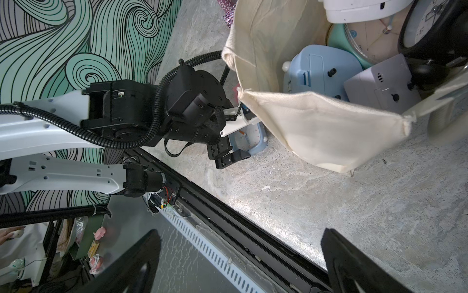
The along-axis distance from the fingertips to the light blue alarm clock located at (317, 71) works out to 13 centimetres.
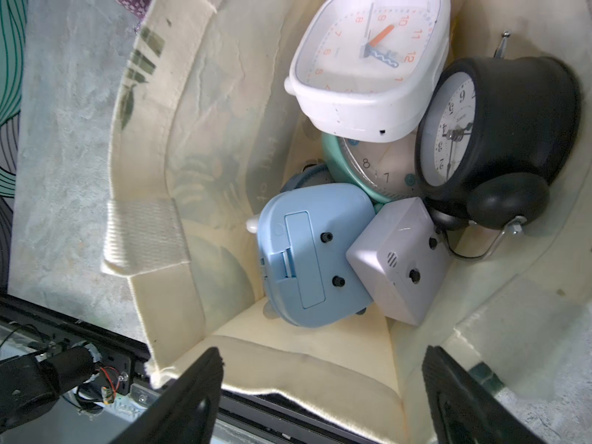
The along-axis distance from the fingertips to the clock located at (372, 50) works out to 13 centimetres.
